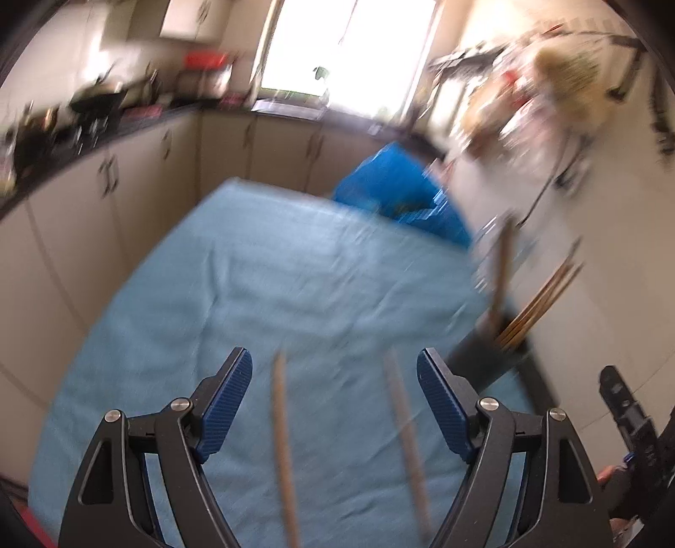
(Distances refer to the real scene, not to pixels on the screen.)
The Euclidean distance from the point at [344, 176] to the point at [539, 322] measures 122 centimeters.
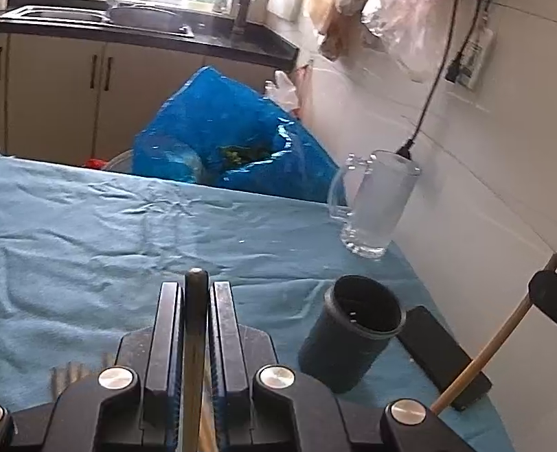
The Euclidean distance from the point at [122, 146] to the point at [206, 24] measures 75 centimeters.
